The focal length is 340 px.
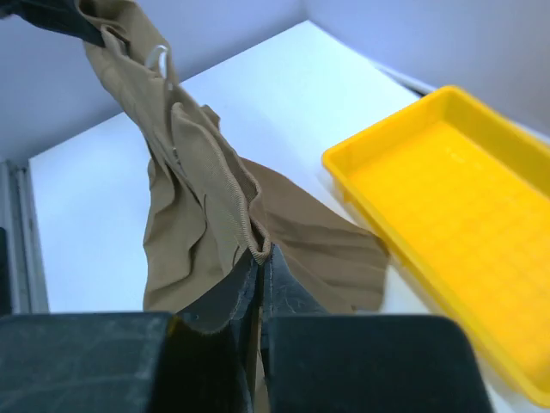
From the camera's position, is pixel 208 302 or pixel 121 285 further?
pixel 121 285

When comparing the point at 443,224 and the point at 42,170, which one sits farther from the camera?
the point at 42,170

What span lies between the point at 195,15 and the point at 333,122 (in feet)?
1.309

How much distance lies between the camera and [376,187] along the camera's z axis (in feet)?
1.638

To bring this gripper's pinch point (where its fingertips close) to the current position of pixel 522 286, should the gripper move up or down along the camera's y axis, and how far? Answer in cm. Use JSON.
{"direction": "down", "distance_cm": 7.0}

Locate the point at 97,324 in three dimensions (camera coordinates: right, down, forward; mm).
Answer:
(-18, 12, 34)

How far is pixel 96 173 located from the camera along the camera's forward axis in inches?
24.41

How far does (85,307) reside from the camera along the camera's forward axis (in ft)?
1.571

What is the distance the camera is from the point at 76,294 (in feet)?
1.615

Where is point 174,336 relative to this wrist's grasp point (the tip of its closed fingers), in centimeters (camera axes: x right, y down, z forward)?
(-0.5, -0.6, -11.5)

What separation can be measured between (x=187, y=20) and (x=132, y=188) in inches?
15.38

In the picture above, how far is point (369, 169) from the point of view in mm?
519

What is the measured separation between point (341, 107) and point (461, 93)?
0.188 meters

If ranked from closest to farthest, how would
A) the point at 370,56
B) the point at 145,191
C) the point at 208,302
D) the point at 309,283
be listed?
1. the point at 208,302
2. the point at 309,283
3. the point at 145,191
4. the point at 370,56

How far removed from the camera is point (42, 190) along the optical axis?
24.55 inches

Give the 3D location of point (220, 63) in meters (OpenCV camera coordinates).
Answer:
(-0.123, -0.318, 0.740)

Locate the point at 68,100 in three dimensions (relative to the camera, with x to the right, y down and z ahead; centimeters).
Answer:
(-43.3, -22.6, 69.9)

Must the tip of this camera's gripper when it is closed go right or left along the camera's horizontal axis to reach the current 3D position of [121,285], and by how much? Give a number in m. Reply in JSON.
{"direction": "left", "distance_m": 0.218}

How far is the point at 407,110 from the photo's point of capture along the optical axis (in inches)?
20.04

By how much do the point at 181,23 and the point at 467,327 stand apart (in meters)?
0.744

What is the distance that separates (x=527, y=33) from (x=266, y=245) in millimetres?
507

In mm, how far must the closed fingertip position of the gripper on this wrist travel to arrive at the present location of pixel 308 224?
316

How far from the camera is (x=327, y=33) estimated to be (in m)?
0.741

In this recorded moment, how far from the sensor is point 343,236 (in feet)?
1.479

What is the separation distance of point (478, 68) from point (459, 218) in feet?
0.831

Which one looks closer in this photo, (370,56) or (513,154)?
(513,154)

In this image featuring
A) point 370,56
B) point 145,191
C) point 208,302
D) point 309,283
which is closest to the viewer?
point 208,302
